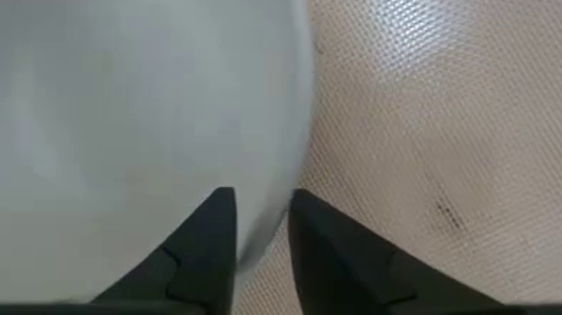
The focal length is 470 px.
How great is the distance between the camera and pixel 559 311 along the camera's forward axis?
39 millimetres

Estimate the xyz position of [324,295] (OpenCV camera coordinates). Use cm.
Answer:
(0.7, 2.4, 8.4)

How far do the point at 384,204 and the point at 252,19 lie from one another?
0.083 m

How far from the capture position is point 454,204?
0.169m

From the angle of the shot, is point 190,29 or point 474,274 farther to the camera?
point 474,274

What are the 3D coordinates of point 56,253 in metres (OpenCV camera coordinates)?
(-0.074, 0.032, 0.147)

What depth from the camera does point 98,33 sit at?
150 millimetres

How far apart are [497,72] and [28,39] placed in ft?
0.524

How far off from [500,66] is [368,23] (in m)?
0.045

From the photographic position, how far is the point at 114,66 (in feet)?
0.498

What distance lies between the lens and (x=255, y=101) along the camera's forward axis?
137 millimetres

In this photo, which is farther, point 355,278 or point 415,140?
point 415,140

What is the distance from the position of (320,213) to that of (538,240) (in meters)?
0.109

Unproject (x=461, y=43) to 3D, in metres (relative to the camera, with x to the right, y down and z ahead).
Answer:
(0.060, -0.038, 0.163)

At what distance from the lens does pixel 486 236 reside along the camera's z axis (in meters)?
0.169

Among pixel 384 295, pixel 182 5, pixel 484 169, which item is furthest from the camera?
pixel 484 169

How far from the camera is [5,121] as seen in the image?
0.502 feet

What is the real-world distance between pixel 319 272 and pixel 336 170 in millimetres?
89

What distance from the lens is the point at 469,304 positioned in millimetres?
62

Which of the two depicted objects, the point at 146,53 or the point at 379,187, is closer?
the point at 146,53

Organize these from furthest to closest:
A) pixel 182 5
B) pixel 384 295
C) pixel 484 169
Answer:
1. pixel 484 169
2. pixel 182 5
3. pixel 384 295

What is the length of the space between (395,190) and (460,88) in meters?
0.041

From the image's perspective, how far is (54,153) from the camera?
0.157 metres
